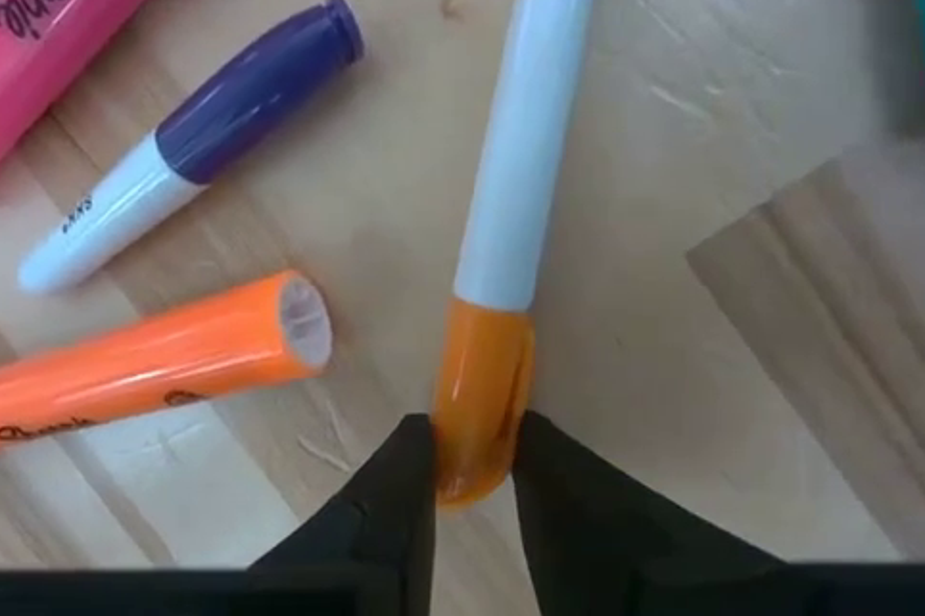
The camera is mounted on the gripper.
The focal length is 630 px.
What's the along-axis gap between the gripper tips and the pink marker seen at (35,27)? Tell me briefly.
12 mm forward.

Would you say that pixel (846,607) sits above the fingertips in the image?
No.

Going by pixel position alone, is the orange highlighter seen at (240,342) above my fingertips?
Yes.

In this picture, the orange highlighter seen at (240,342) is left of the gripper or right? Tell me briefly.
Left, judging by the image.

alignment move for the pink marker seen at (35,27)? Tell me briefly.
70 mm to the left and 66 mm up.

